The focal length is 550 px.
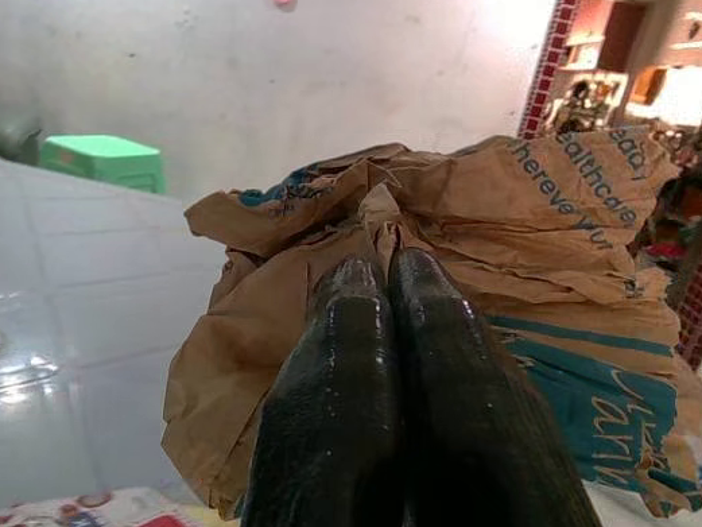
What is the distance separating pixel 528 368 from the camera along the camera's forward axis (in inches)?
4.78

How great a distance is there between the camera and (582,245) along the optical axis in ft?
0.408

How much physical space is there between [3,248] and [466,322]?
49.0cm

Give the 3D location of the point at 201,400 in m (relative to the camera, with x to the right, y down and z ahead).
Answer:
(-0.031, 0.029, 0.114)

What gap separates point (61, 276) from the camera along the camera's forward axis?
0.422 m

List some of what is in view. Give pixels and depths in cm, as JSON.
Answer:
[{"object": "crumpled brown paper bag", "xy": [522, 255], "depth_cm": 12.7}]

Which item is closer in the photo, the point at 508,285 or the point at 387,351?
the point at 387,351

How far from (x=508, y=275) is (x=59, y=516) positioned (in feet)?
0.632

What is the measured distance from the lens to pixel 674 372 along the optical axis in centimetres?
12.0

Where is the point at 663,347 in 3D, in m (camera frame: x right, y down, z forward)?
(0.069, 0.018, 0.123)

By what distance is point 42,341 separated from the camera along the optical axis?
1.102 feet

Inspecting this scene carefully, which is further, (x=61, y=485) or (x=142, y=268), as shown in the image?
(x=142, y=268)

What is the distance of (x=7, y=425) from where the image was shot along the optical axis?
265mm

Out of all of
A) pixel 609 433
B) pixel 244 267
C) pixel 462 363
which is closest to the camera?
pixel 462 363

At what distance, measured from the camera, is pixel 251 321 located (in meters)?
0.119

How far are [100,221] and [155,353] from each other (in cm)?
27.1

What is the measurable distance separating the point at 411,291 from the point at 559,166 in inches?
2.49

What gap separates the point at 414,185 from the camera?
0.130 meters
